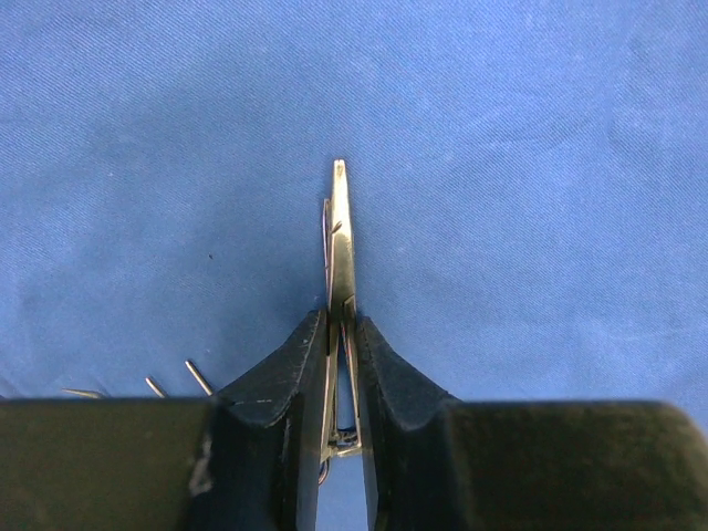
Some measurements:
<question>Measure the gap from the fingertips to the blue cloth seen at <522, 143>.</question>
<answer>It measures 8.1 cm.</answer>
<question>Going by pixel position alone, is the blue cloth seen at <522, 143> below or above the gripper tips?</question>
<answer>The blue cloth seen at <522, 143> appears above the gripper tips in the image.</answer>
